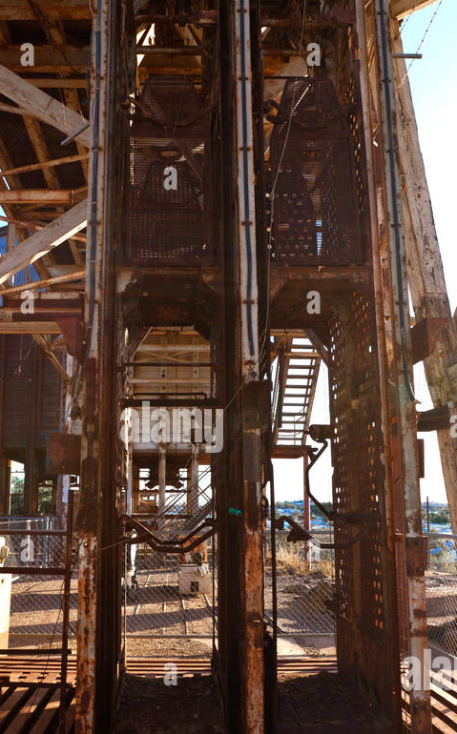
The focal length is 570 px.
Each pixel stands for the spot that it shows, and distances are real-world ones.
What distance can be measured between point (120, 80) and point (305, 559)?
21.0 meters

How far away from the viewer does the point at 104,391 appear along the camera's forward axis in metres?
5.07

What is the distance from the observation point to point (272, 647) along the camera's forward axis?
4870 millimetres

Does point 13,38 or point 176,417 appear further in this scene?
point 176,417

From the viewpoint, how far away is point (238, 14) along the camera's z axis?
589cm

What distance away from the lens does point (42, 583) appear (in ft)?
57.1

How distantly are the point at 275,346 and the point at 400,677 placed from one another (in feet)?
23.9

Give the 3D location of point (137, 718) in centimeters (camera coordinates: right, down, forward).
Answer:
(-85, 336, 493)

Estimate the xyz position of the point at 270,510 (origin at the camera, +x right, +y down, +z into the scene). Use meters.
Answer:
(0.38, 1.34, 5.19)

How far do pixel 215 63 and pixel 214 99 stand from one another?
38cm

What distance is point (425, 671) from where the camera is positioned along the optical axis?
456cm

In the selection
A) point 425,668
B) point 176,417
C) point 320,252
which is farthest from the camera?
point 176,417

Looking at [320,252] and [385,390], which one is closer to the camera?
[385,390]

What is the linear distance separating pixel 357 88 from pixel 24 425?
23.3 m

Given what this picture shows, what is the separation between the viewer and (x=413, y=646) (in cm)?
465

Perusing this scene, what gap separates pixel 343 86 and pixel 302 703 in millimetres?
6702

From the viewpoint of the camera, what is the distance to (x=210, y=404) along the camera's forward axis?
6.28 metres

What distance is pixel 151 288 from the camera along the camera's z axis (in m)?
6.06

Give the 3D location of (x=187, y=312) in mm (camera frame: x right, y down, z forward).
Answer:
(-502, -596, 6922)

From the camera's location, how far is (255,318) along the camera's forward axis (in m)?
5.12

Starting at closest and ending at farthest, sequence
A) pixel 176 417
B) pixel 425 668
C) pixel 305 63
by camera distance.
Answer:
1. pixel 425 668
2. pixel 305 63
3. pixel 176 417

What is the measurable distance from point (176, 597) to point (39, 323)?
8771 mm

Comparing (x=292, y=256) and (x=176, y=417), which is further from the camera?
(x=176, y=417)
